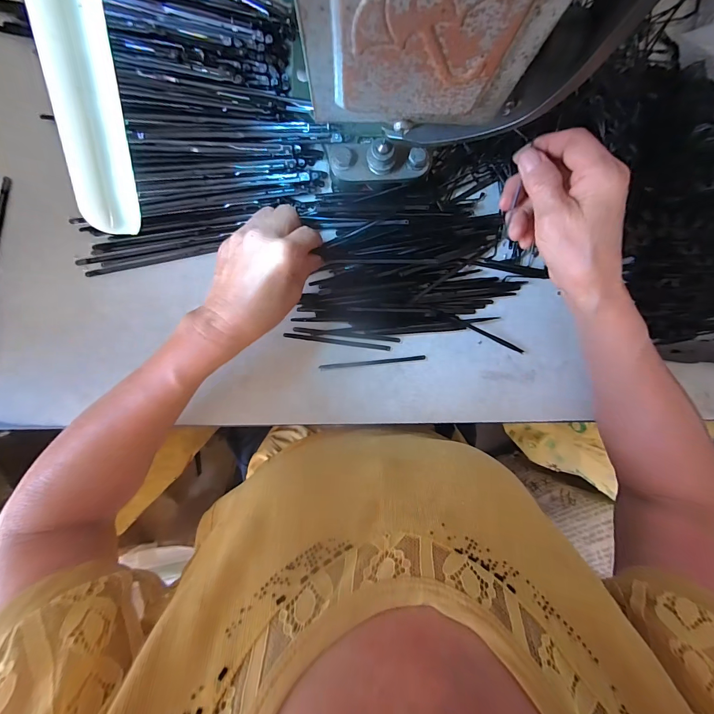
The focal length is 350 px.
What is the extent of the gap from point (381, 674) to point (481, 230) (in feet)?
1.023

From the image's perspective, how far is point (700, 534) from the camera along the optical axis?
246mm

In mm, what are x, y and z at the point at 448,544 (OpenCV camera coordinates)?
(55, 111, 211)

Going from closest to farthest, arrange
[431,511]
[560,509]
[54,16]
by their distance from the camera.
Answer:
[54,16]
[431,511]
[560,509]

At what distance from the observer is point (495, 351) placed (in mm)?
330

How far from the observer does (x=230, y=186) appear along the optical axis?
303 millimetres

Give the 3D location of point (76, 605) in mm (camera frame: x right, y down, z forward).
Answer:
(-157, 139, 206)

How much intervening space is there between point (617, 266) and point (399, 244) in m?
0.166

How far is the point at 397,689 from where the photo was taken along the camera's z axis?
0.158 meters

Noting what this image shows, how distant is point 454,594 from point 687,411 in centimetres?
22.4

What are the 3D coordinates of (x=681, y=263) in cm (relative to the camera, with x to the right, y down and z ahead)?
(29.0, -8.5, 30.1)

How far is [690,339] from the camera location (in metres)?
0.323

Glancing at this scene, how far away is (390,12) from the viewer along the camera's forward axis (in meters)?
0.106

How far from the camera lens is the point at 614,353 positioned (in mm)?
255

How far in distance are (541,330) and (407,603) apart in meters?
0.256

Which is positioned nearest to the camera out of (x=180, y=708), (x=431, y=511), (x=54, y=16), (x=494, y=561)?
(x=54, y=16)

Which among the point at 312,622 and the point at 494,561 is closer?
the point at 312,622

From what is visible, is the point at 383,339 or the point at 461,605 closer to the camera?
the point at 461,605

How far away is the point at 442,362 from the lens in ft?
1.077

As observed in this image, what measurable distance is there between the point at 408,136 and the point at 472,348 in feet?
0.616

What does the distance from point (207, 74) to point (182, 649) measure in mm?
391

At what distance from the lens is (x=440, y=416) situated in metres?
0.334

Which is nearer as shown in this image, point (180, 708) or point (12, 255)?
point (180, 708)
